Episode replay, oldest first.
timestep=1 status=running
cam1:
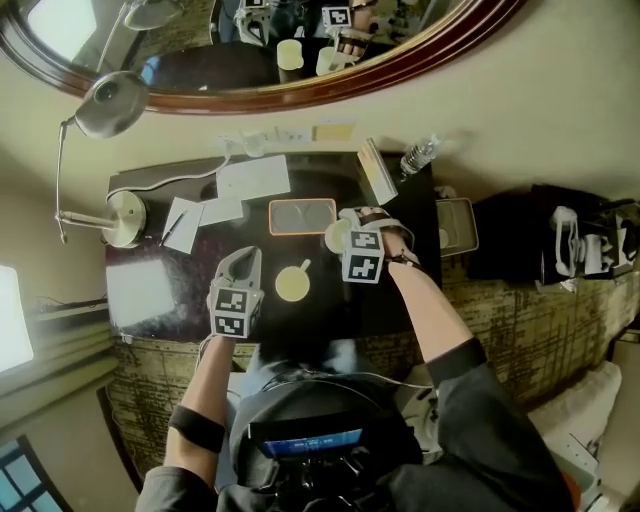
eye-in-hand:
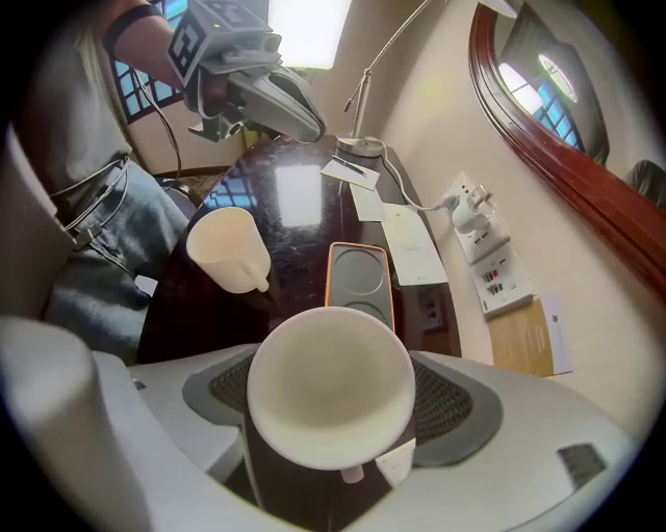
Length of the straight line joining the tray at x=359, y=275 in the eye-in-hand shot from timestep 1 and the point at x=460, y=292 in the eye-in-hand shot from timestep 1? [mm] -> Around 206 mm, point to point.
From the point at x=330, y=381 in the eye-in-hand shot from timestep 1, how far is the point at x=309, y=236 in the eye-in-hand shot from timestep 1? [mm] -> Roughly 233 mm in a straight line.
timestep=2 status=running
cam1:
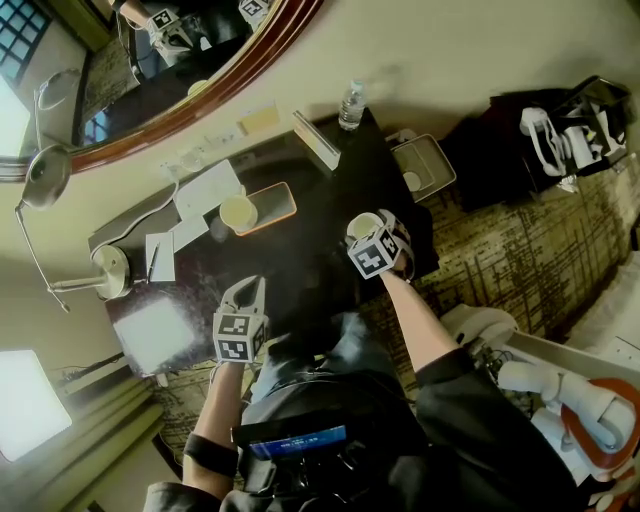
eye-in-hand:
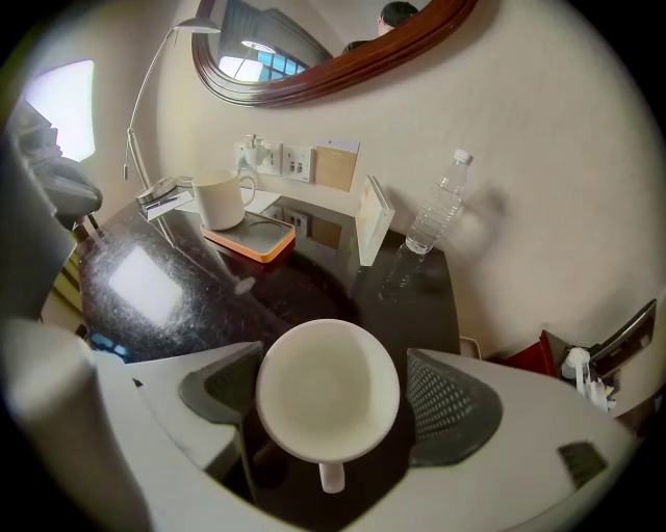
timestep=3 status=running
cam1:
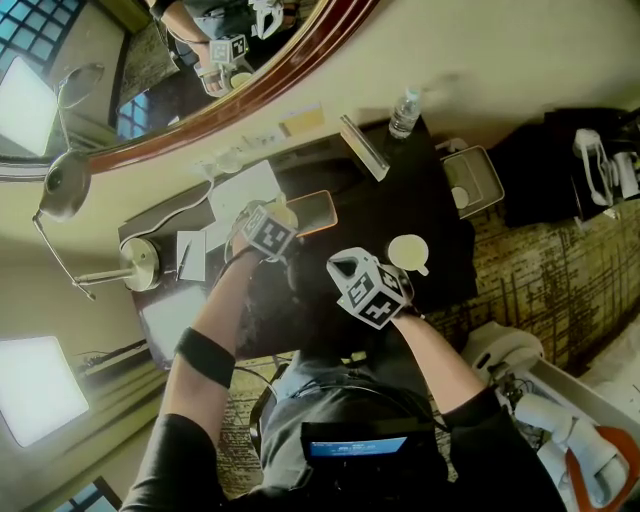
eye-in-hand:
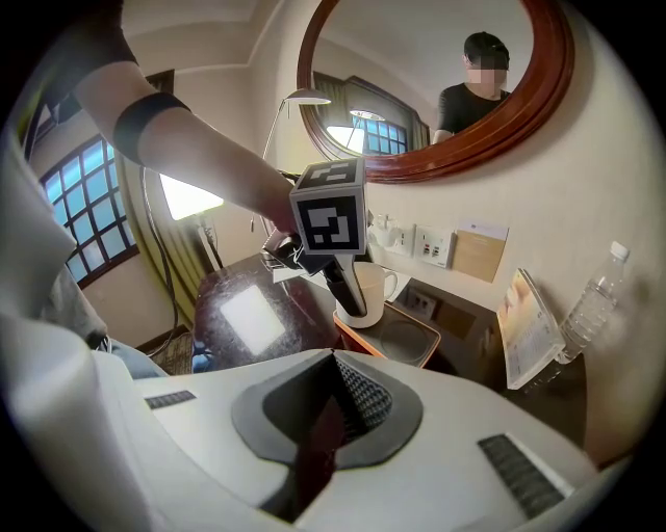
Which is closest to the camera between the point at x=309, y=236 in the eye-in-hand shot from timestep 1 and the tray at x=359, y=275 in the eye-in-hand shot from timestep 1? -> The tray at x=359, y=275 in the eye-in-hand shot from timestep 1.
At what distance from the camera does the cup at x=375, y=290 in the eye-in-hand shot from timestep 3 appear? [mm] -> That's 223 mm.
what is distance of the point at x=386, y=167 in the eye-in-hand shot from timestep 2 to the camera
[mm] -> Maybe 300 mm.
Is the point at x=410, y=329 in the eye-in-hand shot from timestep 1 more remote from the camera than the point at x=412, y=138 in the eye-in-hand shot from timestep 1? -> no
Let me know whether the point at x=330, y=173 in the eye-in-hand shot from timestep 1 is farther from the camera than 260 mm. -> yes
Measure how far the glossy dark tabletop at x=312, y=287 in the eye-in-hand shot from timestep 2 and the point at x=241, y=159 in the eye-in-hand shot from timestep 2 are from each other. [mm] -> It comes to 459 mm.
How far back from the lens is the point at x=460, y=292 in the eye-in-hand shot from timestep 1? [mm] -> The depth is 251 mm.
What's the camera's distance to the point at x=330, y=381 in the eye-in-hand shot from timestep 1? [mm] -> The point at x=330, y=381 in the eye-in-hand shot from timestep 1 sits about 89 mm away.
